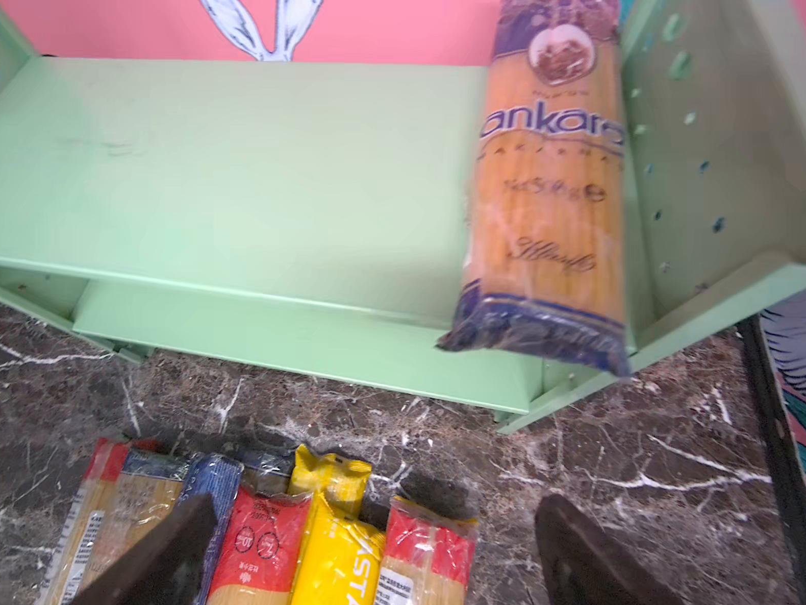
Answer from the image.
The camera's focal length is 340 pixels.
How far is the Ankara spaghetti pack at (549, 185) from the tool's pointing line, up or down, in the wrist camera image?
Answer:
up: 6.7 centimeters
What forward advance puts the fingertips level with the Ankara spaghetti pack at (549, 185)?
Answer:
10.6 centimeters
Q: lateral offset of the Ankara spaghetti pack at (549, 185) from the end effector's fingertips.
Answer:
right: 8.5 centimeters
